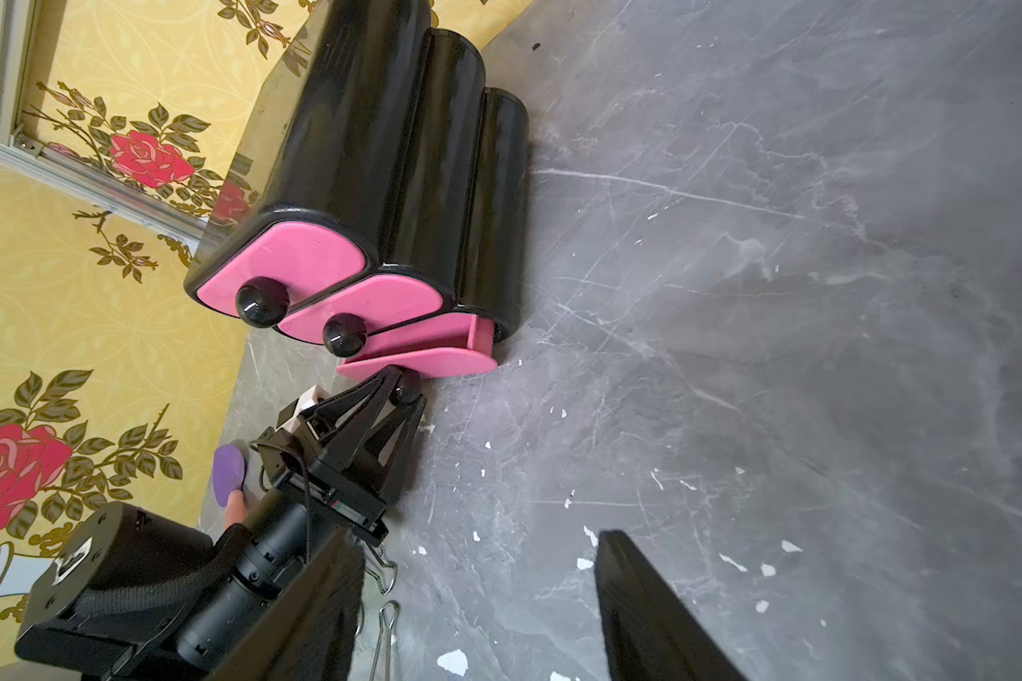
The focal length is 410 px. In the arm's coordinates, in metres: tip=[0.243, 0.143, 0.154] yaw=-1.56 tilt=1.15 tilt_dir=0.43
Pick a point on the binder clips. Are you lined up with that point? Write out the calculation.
Binder clips: at (386, 621)
Spot straight below the gripper: (690, 563)
Gap right in the picture ≈ -0.218 m
Gap up in the picture ≈ -0.035 m
Picture right, in the arm's axes = (cos(yaw), sin(yaw)) = (cos(-1.56), sin(-1.56)) = (0.011, -1.000)
Picture up, in the arm's axes = (-sin(yaw), cos(yaw)) = (1.000, 0.011)
Move = gap right × picture right + gap up × picture up = -0.218 × (0.011, -1.000) + (-0.035) × (1.000, 0.011) = (-0.037, 0.218) m
Target = tip + move = (0.243, 0.143) + (-0.037, 0.218) = (0.206, 0.361) m
Length of the move = √((-0.037)² + 0.218²) = 0.221 m
Lined up (within 0.02 m)? 0.221 ≥ 0.02, so no
